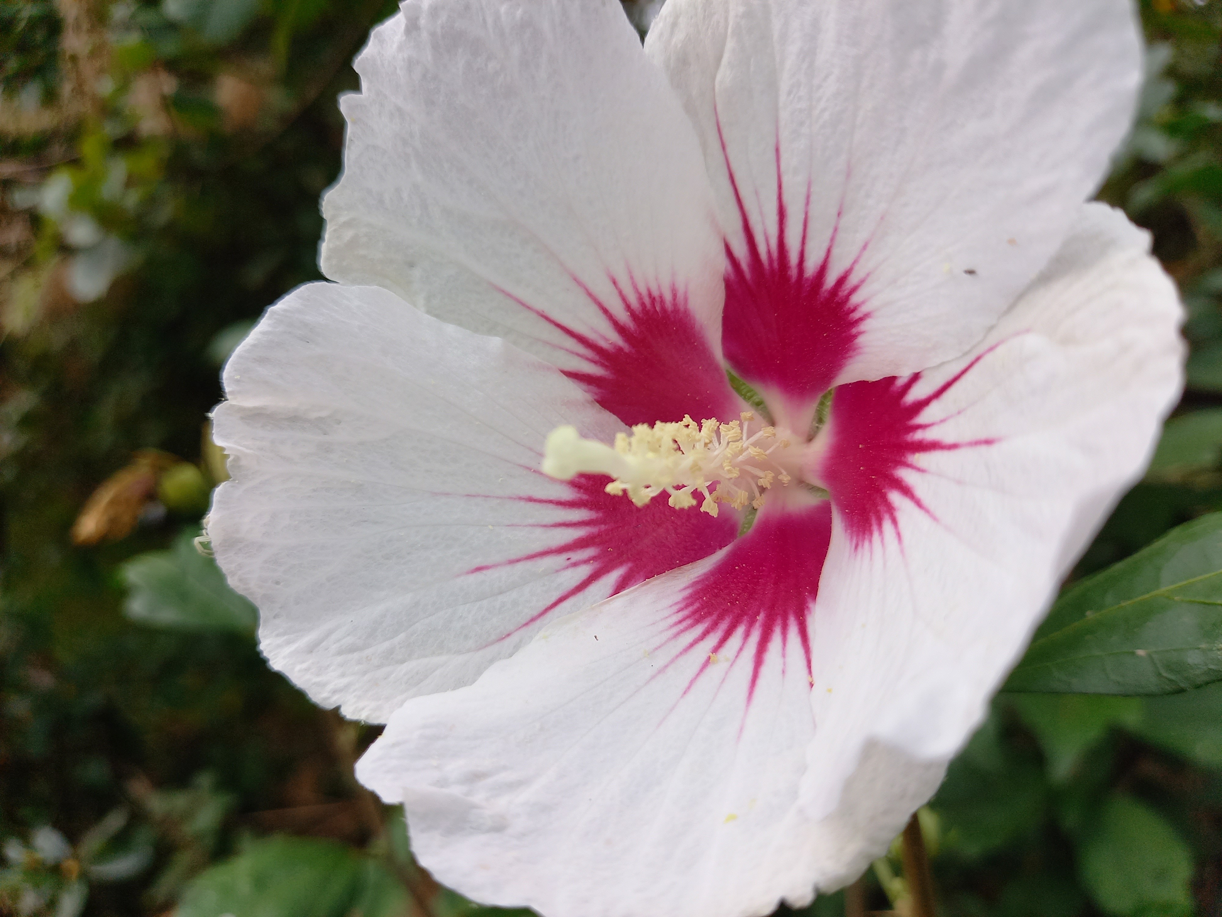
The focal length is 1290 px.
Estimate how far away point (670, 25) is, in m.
0.13
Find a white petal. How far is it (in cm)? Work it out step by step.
Pixel: (984, 498)
Opposite edges: (803, 791), (1145, 234)
Apparent span = sqrt((1145 - 803)^2 + (791 - 234)^2) = 654 px
True span: about 5.4 cm
Depth = focal length * true span / apparent span = 1290 * 5.4 / 654 = 10.7 cm
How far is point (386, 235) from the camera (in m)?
0.13
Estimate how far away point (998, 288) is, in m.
0.11
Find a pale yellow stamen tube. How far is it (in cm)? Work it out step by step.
Pixel: (675, 461)
Opposite edges: (545, 456), (782, 466)
Apparent span = sqrt((782 - 545)^2 + (466 - 456)^2) = 237 px
True span: about 2.5 cm
Depth = focal length * true span / apparent span = 1290 * 2.5 / 237 = 13.6 cm
